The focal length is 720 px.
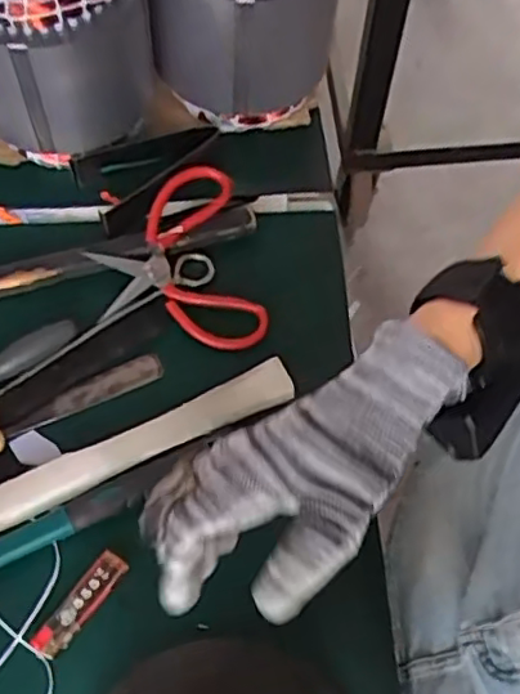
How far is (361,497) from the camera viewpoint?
0.312 m

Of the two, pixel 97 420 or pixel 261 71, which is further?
pixel 261 71

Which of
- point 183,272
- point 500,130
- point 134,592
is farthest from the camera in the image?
point 500,130

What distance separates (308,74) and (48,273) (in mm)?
279

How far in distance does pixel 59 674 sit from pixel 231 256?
1.195ft

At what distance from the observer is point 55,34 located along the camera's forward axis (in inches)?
22.17

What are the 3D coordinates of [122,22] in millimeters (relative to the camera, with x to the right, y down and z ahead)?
(-102, -227, 601)

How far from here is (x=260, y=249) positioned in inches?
25.74

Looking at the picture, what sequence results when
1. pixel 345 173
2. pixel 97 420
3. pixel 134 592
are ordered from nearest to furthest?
pixel 134 592 < pixel 97 420 < pixel 345 173

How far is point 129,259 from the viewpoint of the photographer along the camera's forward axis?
0.621 meters

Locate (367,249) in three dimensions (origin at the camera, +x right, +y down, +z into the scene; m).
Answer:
(0.206, -0.170, 1.493)

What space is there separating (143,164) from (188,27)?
0.109 metres

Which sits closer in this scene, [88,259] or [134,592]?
[134,592]

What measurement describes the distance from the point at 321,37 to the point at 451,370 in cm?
42.6

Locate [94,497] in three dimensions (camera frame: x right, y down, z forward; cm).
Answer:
(-12.3, 11.3, 52.1)

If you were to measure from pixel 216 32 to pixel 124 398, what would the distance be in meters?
0.284

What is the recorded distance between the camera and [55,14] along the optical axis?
552mm

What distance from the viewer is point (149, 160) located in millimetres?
672

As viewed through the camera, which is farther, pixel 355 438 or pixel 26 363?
pixel 26 363

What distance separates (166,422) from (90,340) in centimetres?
9.4

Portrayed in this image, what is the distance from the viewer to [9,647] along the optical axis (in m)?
0.482

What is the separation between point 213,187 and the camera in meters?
0.660

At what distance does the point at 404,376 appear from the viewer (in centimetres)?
32.8
